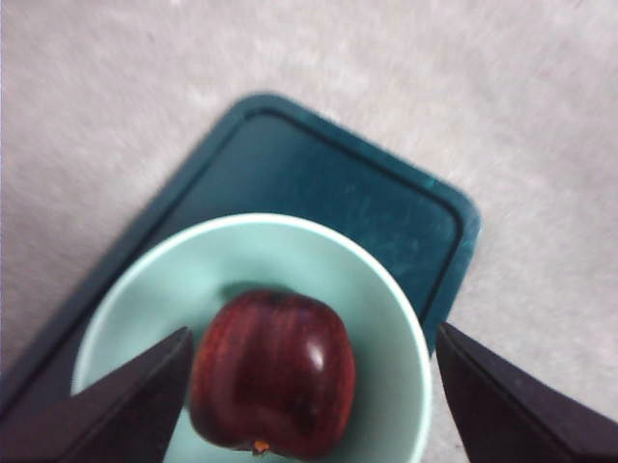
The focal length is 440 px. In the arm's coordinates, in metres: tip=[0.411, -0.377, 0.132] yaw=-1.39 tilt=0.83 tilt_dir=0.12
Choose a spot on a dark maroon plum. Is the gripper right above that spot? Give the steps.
Dark maroon plum: at (272, 373)
Where the gripper would land: (312, 366)
Offset right in the picture: about -0.015 m
Offset up in the picture: about -0.002 m
Picture right, in the arm's axes = (cos(yaw), sin(yaw)) = (cos(-1.39), sin(-1.39)) = (0.180, -0.984)
Picture up, in the arm's axes = (-sin(yaw), cos(yaw)) = (0.984, 0.180)
Move = offset right * picture right + offset up * picture up = -0.015 * (0.180, -0.984) + (-0.002) * (0.984, 0.180) = (-0.005, 0.014) m
Goal = tip + move = (0.411, -0.377) + (-0.005, 0.014) = (0.406, -0.363) m
Length of the move = sqrt((-0.005)^2 + 0.014^2) = 0.015 m
Lined up (within 0.02 m)? 0.015 < 0.02, so yes
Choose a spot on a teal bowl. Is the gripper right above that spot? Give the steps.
Teal bowl: at (386, 318)
Where the gripper would land: (312, 366)
Offset right in the picture: about 0.032 m
Offset up in the picture: about 0.022 m
Picture right, in the arm's axes = (cos(yaw), sin(yaw)) = (cos(-1.39), sin(-1.39)) = (0.180, -0.984)
Picture up, in the arm's axes = (-sin(yaw), cos(yaw)) = (0.984, 0.180)
Move = offset right * picture right + offset up * picture up = 0.032 * (0.180, -0.984) + 0.022 * (0.984, 0.180) = (0.027, -0.028) m
Goal = tip + move = (0.411, -0.377) + (0.027, -0.028) = (0.438, -0.405) m
Length of the move = sqrt(0.027^2 + (-0.028)^2) = 0.039 m
Lined up (within 0.02 m)? 0.039 >= 0.02, so no
